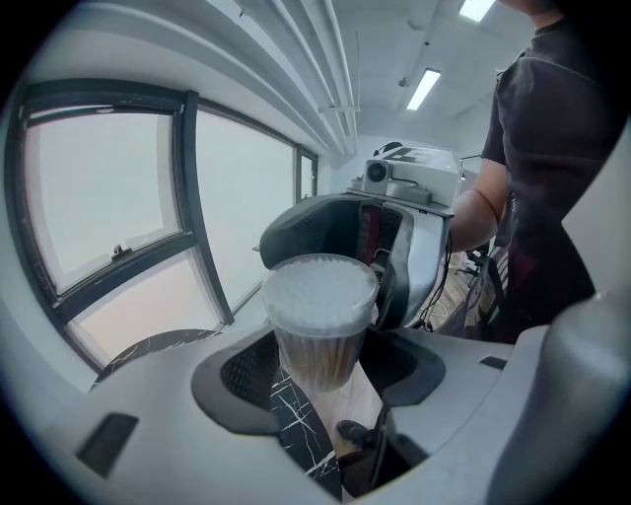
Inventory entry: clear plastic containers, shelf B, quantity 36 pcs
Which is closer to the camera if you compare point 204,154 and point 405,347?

Point 405,347

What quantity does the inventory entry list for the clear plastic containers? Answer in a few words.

36 pcs

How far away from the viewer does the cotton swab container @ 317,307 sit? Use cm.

7.6 cm

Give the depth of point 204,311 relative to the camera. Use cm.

94.6 cm

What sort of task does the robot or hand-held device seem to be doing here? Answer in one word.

Grasping

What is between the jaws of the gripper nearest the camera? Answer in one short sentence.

A clear container with a whitish top is between the jaws.

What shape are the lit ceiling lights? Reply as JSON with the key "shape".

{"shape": "rectangular"}

